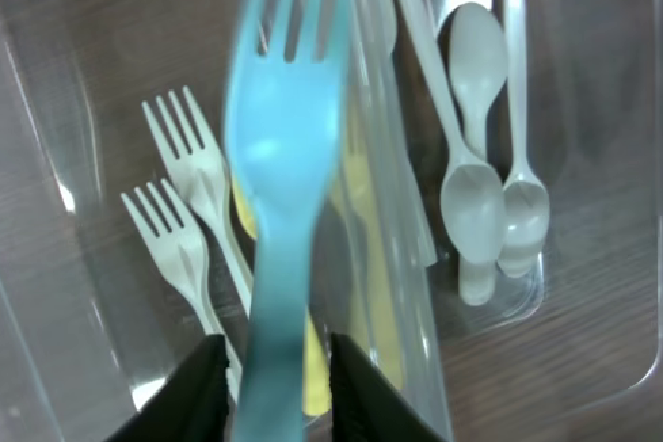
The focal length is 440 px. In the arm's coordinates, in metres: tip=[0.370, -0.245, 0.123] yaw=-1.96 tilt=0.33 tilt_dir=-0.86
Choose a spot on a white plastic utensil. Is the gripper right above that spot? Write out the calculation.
White plastic utensil: at (174, 237)
Where the gripper would land: (239, 223)
Error right in the picture ≈ -0.033 m
Error up in the picture ≈ -0.006 m
Picture right, in the arm's axes = (cos(yaw), sin(yaw)) = (cos(-1.96), sin(-1.96)) = (-0.379, -0.925)
Picture up, in the arm's axes = (-sin(yaw), cos(yaw)) = (0.925, -0.379)
Move = error right × picture right + error up × picture up = -0.033 × (-0.379, -0.925) + (-0.006) × (0.925, -0.379) = (0.007, 0.033) m
Goal = tip + move = (0.370, -0.245) + (0.007, 0.033) = (0.377, -0.212) m
Length of the move = √(0.007² + 0.033²) = 0.034 m
Lined up (within 0.02 m)? 0.034 ≥ 0.02, so no
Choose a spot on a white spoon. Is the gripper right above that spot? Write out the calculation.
White spoon: at (472, 193)
Where the gripper would land: (239, 223)
Error right in the picture ≈ 0.127 m
Error up in the picture ≈ 0.015 m
Picture right, in the arm's axes = (cos(yaw), sin(yaw)) = (cos(-1.96), sin(-1.96)) = (-0.379, -0.925)
Picture up, in the arm's axes = (-sin(yaw), cos(yaw)) = (0.925, -0.379)
Move = error right × picture right + error up × picture up = 0.127 × (-0.379, -0.925) + 0.015 × (0.925, -0.379) = (-0.034, -0.123) m
Goal = tip + move = (0.370, -0.245) + (-0.034, -0.123) = (0.336, -0.368) m
Length of the move = √((-0.034)² + (-0.123)²) = 0.128 m
Lined up (within 0.02 m)? 0.128 ≥ 0.02, so no
